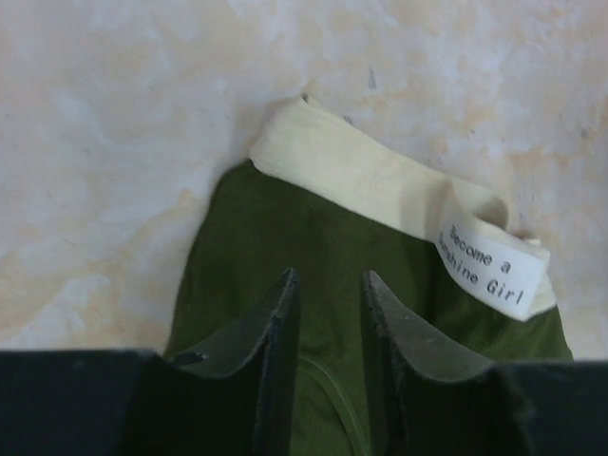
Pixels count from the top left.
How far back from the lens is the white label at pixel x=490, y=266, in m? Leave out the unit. 0.18
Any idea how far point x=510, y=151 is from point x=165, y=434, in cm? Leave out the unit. 25
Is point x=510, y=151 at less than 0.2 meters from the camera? no
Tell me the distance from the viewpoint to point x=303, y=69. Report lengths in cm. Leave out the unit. 20
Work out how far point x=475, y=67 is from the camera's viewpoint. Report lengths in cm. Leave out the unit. 23
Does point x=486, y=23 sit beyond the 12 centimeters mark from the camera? yes
